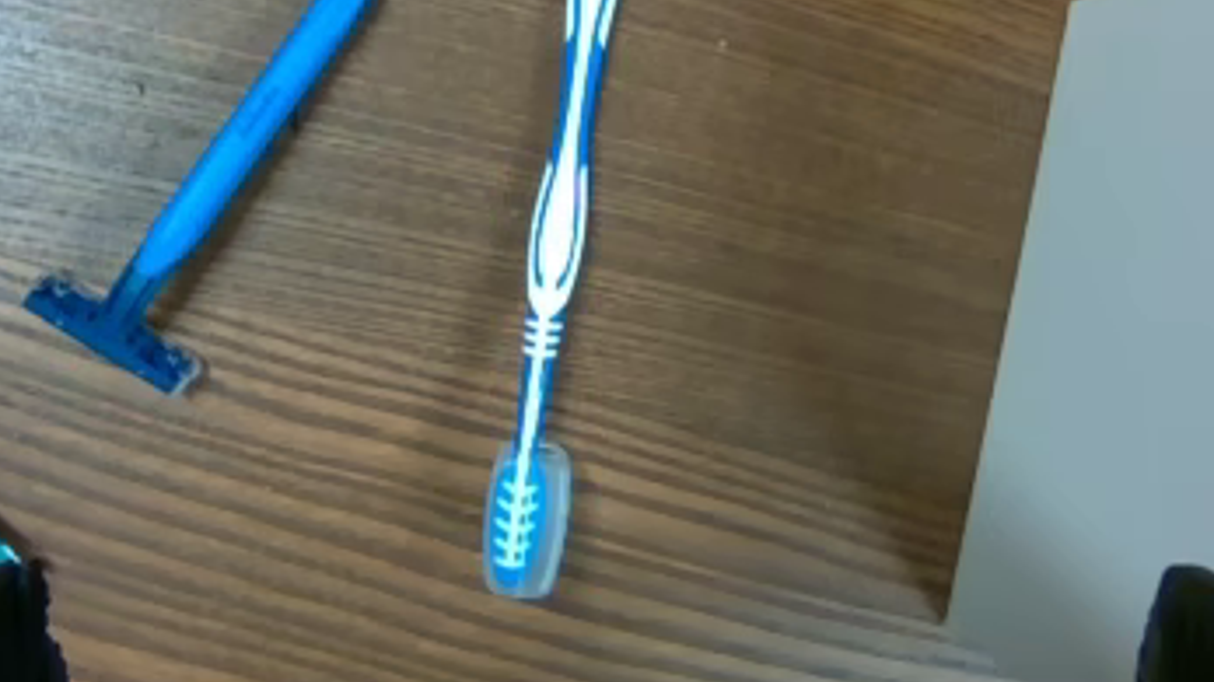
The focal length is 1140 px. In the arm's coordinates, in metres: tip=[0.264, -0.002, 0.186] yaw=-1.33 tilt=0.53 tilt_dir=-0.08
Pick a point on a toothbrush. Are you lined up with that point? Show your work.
Toothbrush: at (526, 498)
Spot straight below the gripper: (453, 388)
Offset right in the image ≈ 0.017 m
Offset up in the image ≈ -0.024 m
Image right, in the arm's axes = (cos(yaw), sin(yaw)) = (cos(-1.33), sin(-1.33)) = (0.238, -0.971)
Image up, in the arm's axes = (-sin(yaw), cos(yaw)) = (0.971, 0.238)
Move = offset right × image right + offset up × image up = 0.017 × (0.238, -0.971) + (-0.024) × (0.971, 0.238) = (-0.019, -0.022) m
Goal = tip + move = (0.264, -0.002) + (-0.019, -0.022) = (0.245, -0.024) m
Distance to move = √((-0.019)² + (-0.022)²) = 0.029 m
Lined up (within 0.02 m)? 0.029 ≥ 0.02, so no
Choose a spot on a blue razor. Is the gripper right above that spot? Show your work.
Blue razor: at (106, 323)
Spot straight below the gripper: (453, 388)
Offset right in the image ≈ -0.081 m
Offset up in the image ≈ 0.017 m
Image right, in the arm's axes = (cos(yaw), sin(yaw)) = (cos(-1.33), sin(-1.33)) = (0.238, -0.971)
Image up, in the arm's axes = (-sin(yaw), cos(yaw)) = (0.971, 0.238)
Move = offset right × image right + offset up × image up = -0.081 × (0.238, -0.971) + 0.017 × (0.971, 0.238) = (-0.003, 0.083) m
Goal = tip + move = (0.264, -0.002) + (-0.003, 0.083) = (0.261, 0.081) m
Distance to move = √((-0.003)² + 0.083²) = 0.083 m
Lined up (within 0.02 m)? 0.083 ≥ 0.02, so no
